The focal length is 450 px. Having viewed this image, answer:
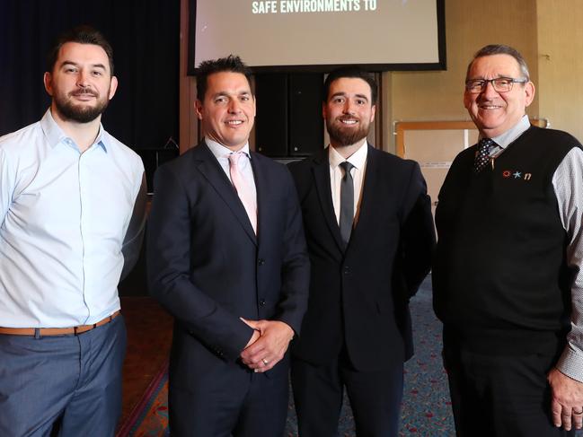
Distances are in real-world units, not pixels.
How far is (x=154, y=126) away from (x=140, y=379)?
486 centimetres

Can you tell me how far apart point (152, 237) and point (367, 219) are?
2.38 ft

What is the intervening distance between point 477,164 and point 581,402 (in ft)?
2.40

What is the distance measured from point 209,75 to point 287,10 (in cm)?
460

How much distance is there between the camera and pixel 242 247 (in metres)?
1.40

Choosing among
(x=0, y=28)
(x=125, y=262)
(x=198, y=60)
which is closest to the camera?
(x=125, y=262)

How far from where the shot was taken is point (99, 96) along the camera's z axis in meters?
1.51

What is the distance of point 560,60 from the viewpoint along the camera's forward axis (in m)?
5.99

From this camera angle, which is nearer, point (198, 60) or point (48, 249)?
point (48, 249)

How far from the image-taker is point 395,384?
1576 mm

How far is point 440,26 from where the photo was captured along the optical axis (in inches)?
217

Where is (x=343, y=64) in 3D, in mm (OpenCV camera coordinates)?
(652, -1935, 5645)

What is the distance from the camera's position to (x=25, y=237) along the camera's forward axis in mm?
1383

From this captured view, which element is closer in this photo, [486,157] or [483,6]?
[486,157]

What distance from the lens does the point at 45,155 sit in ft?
4.69

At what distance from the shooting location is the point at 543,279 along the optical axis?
128 cm

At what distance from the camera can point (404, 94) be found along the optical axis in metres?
6.19

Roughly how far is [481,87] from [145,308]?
418 cm

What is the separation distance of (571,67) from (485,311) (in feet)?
20.1

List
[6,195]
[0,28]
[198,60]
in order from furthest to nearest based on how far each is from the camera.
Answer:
[0,28] → [198,60] → [6,195]

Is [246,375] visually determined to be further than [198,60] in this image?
No

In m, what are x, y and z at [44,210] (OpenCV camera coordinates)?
(-0.76, -0.02, 1.38)

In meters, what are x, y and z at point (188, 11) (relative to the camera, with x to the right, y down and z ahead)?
(-1.34, -2.68, 5.83)
